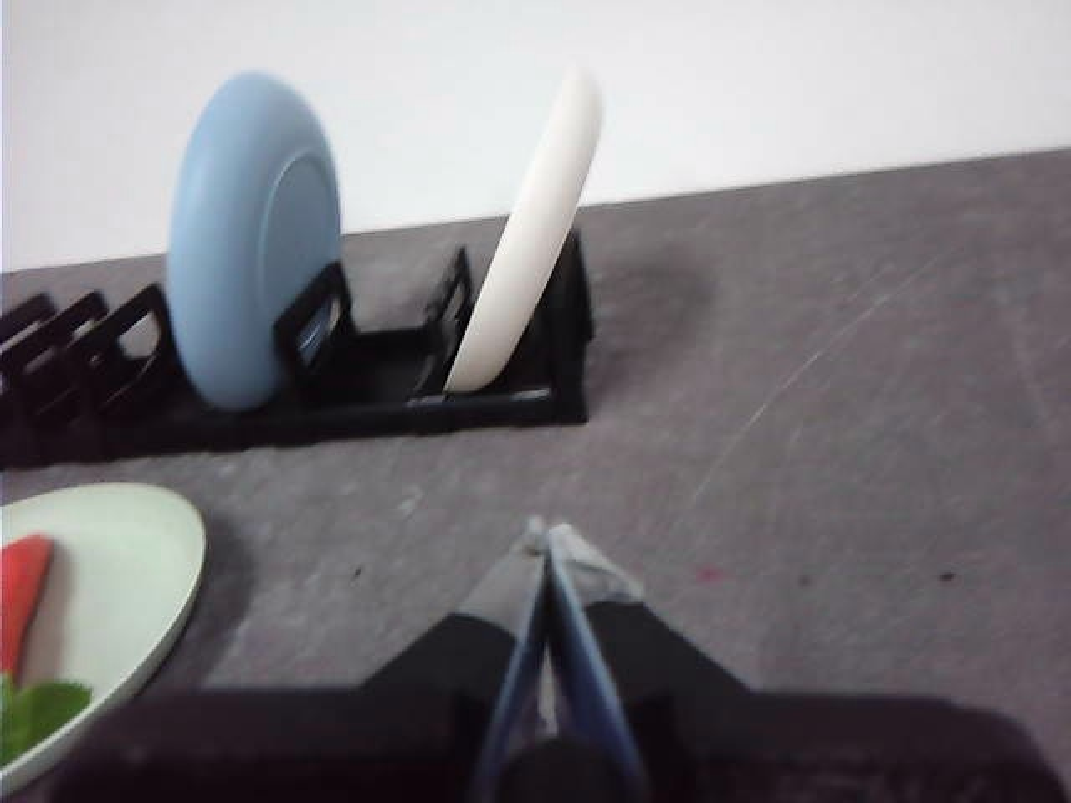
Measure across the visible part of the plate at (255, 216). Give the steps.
Real size ~ 18.0 cm
Edge pixels: (239, 408), (269, 77)
Size in the image = sqrt((269 - 239)**2 + (408 - 77)**2) = 332 px
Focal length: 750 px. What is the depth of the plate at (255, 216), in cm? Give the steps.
Distance = focal length * real size / size in the image = 750 * 18.0 / 332 = 40.7 cm
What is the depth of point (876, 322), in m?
0.466
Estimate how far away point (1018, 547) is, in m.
0.297
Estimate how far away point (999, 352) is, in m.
0.412
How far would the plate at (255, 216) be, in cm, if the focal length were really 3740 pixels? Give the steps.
Distance = focal length * real size / size in the image = 3740 * 18.0 / 332 = 202.8 cm
